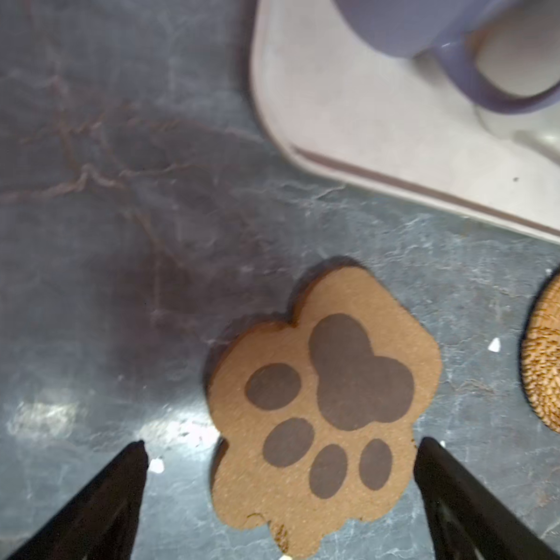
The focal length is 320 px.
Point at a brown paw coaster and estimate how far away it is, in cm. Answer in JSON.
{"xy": [320, 391], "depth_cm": 14.6}
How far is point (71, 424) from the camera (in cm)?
11.7
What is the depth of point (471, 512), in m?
0.07
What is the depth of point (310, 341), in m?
0.14
